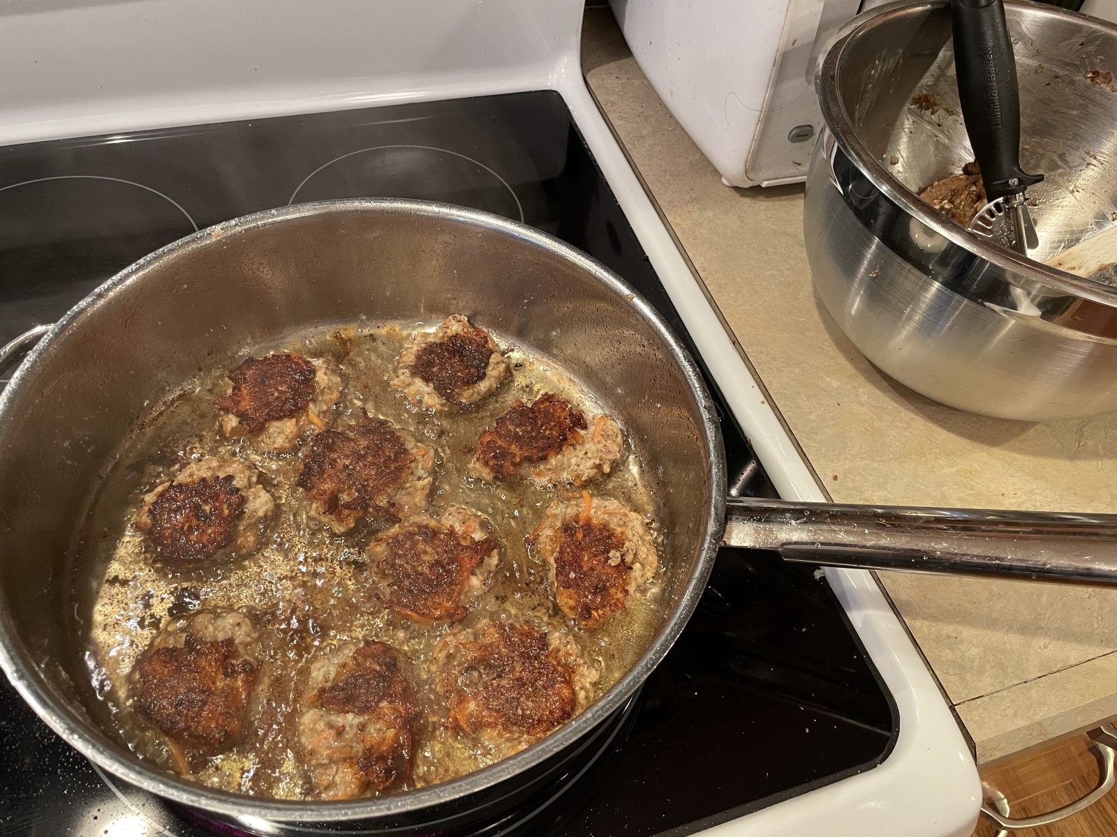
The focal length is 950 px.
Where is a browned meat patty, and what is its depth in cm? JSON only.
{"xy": [512, 681], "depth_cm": 39.7}
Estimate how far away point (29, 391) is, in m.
0.40
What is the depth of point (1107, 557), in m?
0.32
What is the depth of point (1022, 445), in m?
0.49
